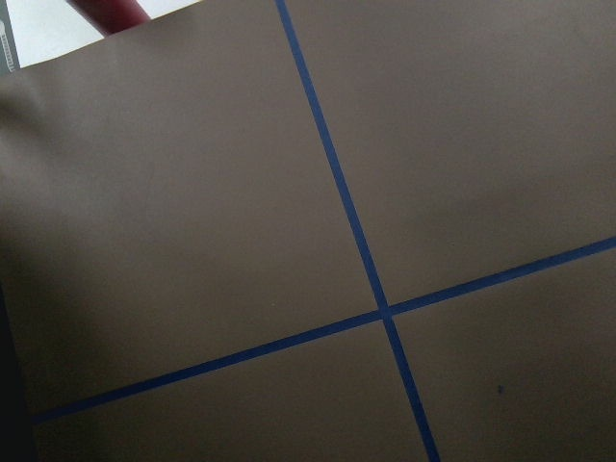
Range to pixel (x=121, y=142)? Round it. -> ~0.50 meters
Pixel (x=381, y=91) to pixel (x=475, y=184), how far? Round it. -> ~0.14 meters
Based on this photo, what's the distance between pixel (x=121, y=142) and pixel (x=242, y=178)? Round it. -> ~0.15 meters
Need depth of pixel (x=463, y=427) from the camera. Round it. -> ~0.42 meters
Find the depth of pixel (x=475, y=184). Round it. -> ~0.45 meters
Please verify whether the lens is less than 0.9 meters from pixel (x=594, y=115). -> yes
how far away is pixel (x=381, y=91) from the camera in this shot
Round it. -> ~0.47 meters
